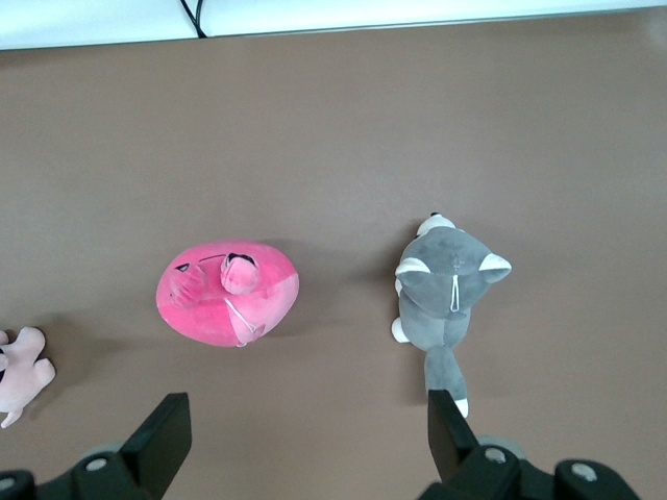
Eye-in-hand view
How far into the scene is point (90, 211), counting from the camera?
626 mm.
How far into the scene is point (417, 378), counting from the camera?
640 mm.
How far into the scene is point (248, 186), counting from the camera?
627 mm.
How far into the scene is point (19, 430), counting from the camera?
638 mm.
